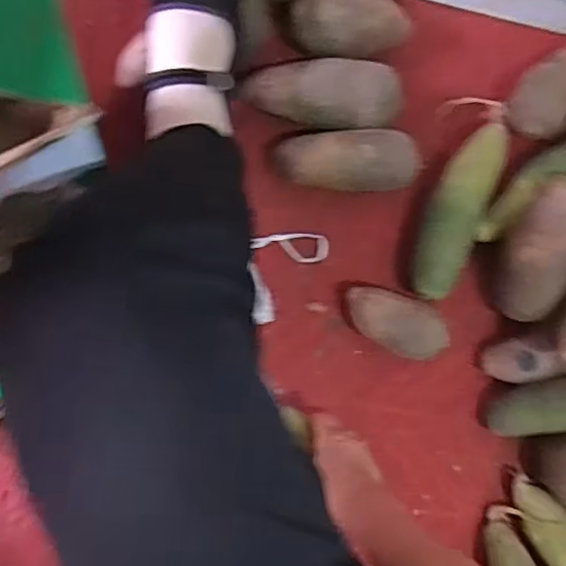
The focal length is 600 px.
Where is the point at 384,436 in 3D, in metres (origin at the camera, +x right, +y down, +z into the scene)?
(0.113, 0.171, 0.662)

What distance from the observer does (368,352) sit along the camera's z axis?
2.194 feet

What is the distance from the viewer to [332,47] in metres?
0.633

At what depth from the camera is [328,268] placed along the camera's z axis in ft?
2.198

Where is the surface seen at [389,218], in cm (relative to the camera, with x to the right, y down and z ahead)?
(12.1, -7.3, 67.4)

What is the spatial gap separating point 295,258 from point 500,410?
28.5 centimetres

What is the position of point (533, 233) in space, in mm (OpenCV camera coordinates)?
(259, -52, 616)

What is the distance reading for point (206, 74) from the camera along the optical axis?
1.770 feet

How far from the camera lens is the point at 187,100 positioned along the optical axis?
528 mm

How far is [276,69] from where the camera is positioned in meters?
0.617

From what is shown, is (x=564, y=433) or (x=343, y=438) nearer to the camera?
(x=343, y=438)

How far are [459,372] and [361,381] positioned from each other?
11.5 cm

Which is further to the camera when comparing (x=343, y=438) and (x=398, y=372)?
(x=398, y=372)

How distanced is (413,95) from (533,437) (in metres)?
0.426

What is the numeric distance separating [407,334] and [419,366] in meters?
0.064

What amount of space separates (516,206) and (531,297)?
0.340ft

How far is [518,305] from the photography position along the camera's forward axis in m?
0.636

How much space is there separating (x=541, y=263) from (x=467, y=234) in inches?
3.19

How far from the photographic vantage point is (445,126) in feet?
2.311

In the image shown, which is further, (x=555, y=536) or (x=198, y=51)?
(x=555, y=536)

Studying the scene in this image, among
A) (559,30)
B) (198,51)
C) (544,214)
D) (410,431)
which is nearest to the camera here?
(198,51)

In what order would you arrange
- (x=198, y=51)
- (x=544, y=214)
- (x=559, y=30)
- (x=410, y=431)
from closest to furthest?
(x=198, y=51) < (x=544, y=214) < (x=410, y=431) < (x=559, y=30)

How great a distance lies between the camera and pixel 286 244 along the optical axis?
65.8 centimetres
